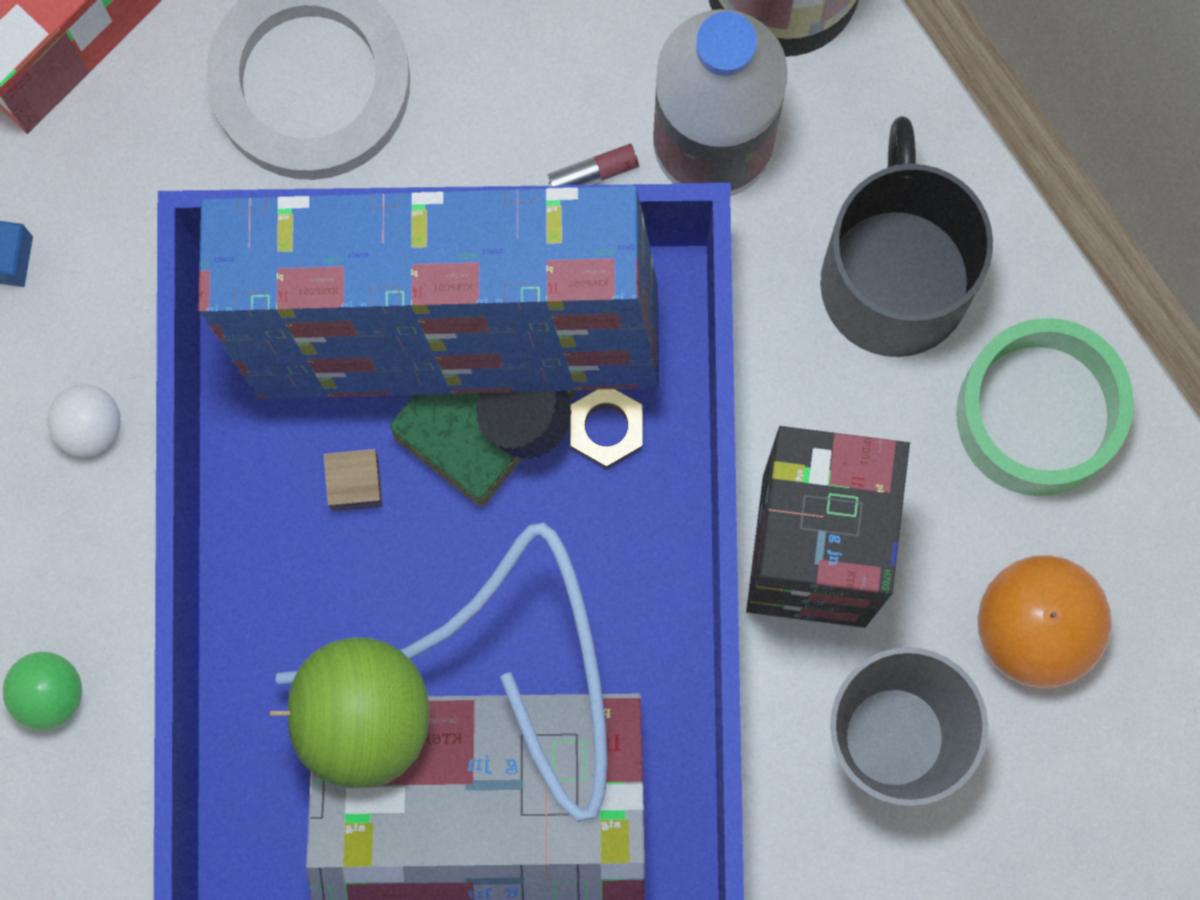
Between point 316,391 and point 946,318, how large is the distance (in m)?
0.336

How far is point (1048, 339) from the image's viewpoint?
1.887m

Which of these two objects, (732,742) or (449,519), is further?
(449,519)

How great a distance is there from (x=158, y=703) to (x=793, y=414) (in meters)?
0.392

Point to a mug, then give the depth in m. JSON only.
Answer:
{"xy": [905, 254], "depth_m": 1.916}

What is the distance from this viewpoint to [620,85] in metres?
1.934

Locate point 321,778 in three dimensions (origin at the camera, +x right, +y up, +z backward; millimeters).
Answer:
(-143, -169, -1773)

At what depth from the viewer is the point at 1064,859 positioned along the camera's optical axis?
73.65 inches

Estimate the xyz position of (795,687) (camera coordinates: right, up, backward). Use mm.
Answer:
(107, -130, -1885)

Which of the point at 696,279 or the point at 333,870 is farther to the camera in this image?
the point at 696,279

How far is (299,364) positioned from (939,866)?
44.4 cm

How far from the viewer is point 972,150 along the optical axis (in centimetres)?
192.8

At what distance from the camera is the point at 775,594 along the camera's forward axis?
1781 mm

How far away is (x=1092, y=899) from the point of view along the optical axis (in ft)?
6.127

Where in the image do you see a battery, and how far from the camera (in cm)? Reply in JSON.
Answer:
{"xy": [597, 167], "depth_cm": 191.3}

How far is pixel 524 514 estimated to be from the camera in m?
1.896

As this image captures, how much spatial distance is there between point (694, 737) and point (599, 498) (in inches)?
5.56

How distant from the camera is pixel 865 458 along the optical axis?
1.718 meters
